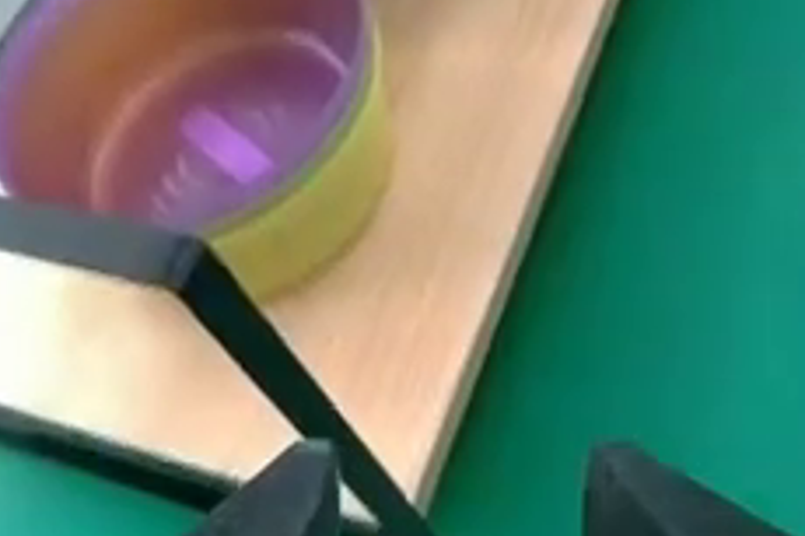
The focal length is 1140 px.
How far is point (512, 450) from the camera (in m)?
0.350
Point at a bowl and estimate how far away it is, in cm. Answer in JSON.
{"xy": [190, 110], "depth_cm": 37.9}
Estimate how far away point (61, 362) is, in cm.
36.3
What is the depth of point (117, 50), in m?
0.372
